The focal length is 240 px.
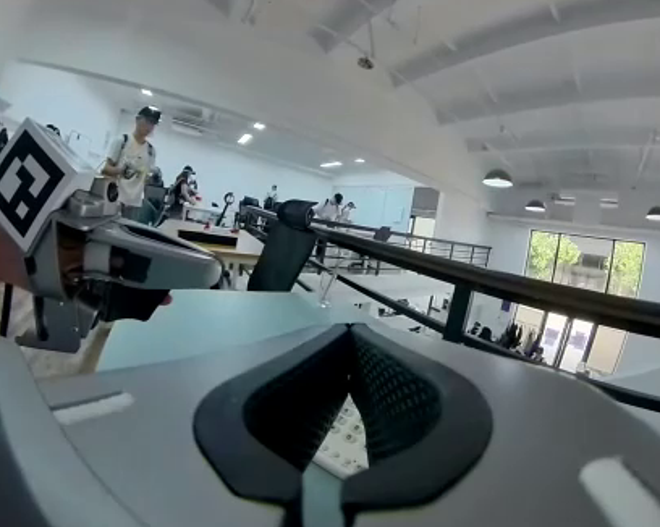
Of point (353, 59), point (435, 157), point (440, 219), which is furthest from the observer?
point (440, 219)

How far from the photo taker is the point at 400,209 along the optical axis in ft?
18.66

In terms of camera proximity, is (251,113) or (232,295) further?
(251,113)

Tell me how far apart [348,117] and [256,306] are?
12.104ft

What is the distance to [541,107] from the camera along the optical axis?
263.5 cm

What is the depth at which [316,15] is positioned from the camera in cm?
213.8

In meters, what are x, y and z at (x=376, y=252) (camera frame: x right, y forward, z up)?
(0.201, 1.054, 0.043)

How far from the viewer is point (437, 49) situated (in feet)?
8.08

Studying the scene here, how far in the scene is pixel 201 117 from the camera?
5015mm

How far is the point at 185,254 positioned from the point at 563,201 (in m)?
7.17

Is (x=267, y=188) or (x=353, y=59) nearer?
(x=353, y=59)

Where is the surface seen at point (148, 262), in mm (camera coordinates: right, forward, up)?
(-129, 155, -5)

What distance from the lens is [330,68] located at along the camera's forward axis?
3053 mm

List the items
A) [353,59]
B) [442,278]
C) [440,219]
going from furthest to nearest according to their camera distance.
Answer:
1. [440,219]
2. [353,59]
3. [442,278]

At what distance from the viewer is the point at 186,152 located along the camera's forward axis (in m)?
5.36

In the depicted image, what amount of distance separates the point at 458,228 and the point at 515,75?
161.62 inches

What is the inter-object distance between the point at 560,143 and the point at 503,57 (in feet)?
8.24

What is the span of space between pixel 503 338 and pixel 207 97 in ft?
30.89

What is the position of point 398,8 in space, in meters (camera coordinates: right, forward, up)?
(0.819, 1.859, 3.060)

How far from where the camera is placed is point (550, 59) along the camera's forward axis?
5.768 ft

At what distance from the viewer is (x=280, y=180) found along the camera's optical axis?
6.02 metres

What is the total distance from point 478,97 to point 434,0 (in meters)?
2.34

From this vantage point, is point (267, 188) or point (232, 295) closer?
point (232, 295)
